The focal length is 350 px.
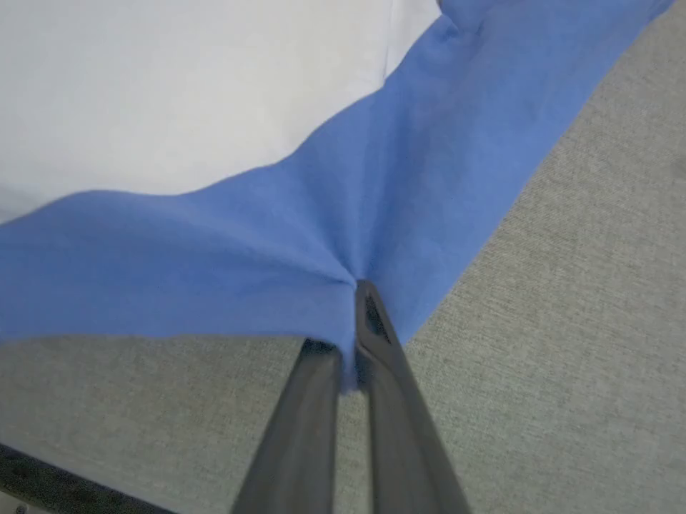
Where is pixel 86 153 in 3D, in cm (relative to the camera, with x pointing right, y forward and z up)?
(-9.2, 12.3, 3.7)

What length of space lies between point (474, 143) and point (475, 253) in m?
0.037

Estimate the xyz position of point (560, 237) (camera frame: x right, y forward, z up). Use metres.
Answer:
(0.084, 0.136, 0.008)

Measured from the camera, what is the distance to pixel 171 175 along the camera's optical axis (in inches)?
4.86

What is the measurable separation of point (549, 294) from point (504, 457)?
0.060m

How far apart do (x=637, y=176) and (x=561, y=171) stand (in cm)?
3.7

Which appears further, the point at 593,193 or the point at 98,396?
the point at 593,193

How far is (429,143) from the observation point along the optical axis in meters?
0.121

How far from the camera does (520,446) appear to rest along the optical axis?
12.1 cm

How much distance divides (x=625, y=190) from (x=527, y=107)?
58 millimetres

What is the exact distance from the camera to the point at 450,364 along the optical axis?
123mm

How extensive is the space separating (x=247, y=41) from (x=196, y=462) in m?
0.152

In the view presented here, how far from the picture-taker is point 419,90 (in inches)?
5.22

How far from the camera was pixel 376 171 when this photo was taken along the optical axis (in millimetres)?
122

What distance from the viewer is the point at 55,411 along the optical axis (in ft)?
0.370

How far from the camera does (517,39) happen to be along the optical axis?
0.131 m

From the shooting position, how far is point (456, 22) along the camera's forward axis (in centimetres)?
14.0

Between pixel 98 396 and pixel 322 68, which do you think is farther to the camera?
pixel 322 68

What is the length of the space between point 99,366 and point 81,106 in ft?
0.309

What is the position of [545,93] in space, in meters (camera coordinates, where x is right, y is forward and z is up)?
(0.077, 0.133, 0.062)

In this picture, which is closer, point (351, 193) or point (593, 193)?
point (351, 193)
